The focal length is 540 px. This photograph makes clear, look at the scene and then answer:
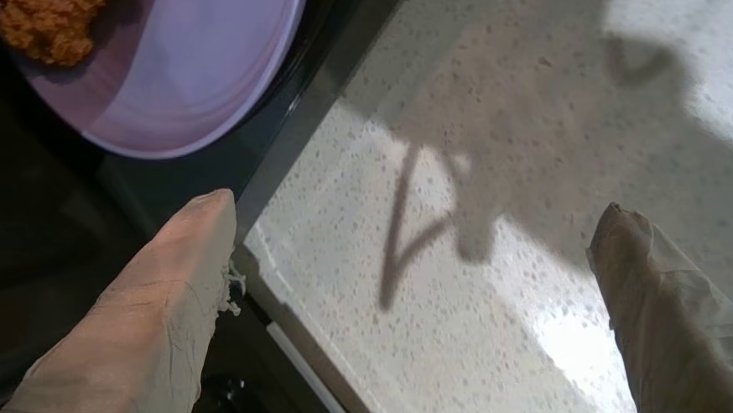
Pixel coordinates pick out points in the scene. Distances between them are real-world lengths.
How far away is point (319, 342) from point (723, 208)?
0.697 ft

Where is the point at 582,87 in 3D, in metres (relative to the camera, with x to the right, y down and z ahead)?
(0.085, -0.046, 0.219)

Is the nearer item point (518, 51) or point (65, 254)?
point (518, 51)

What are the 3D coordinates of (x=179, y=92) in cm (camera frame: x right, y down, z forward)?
(-8.9, -5.3, 25.9)

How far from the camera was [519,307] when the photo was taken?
0.253 metres

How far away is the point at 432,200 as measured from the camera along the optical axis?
26.1 cm

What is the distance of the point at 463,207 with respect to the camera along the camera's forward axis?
0.834ft

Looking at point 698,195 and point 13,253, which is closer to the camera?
point 698,195

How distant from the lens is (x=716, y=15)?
0.193 m

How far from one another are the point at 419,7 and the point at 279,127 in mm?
95

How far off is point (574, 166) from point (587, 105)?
0.025m

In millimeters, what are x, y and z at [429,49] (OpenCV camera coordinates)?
(27, -68, 244)

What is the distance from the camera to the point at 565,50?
21.9 centimetres

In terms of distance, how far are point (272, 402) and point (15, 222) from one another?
18.3 cm

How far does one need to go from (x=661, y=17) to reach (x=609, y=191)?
6.6cm

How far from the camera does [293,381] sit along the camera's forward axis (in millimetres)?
327

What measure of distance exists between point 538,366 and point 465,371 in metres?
0.038

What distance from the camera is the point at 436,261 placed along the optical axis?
267 mm

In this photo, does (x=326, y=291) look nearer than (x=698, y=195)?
No

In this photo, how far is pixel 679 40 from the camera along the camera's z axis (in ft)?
0.656

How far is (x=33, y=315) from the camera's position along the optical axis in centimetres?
28.0
